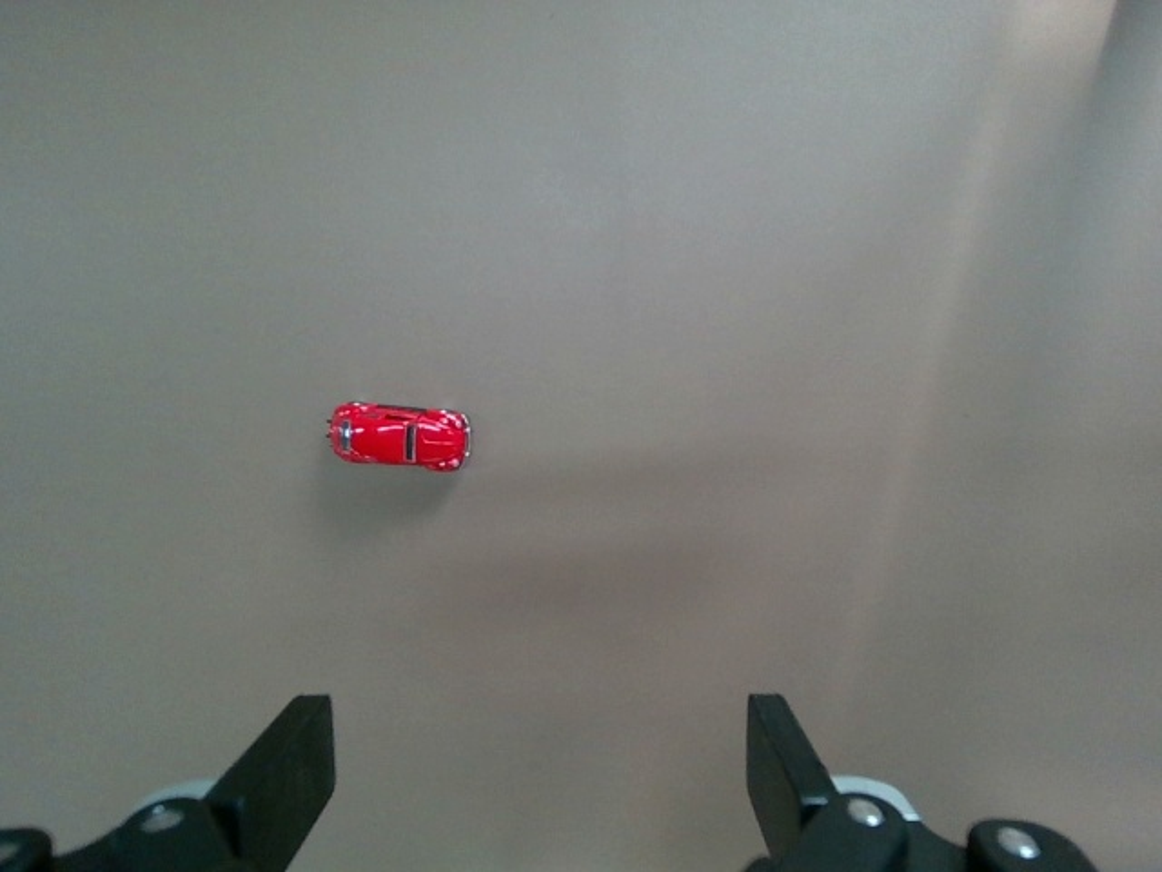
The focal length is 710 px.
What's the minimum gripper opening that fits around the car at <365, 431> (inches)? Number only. 1.7
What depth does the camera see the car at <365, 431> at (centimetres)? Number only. 52.2
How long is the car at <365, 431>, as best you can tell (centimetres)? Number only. 10.3
